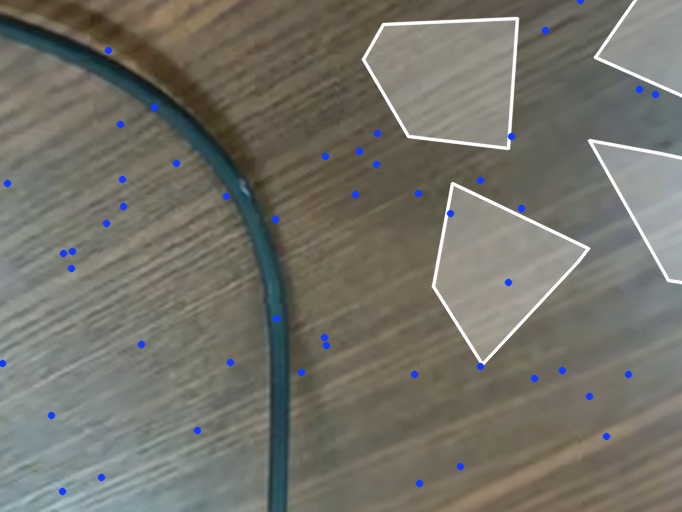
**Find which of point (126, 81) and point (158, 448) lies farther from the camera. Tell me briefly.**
Probably point (158, 448).

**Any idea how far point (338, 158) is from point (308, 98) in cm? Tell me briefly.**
Roughly 1.3 cm.

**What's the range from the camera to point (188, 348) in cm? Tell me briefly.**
Roughly 17.1 cm.

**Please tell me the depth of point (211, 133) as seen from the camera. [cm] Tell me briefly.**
Somewhere near 15.5 cm.

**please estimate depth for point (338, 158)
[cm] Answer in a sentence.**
The depth is 16.0 cm.

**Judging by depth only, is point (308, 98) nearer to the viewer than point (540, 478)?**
Yes.

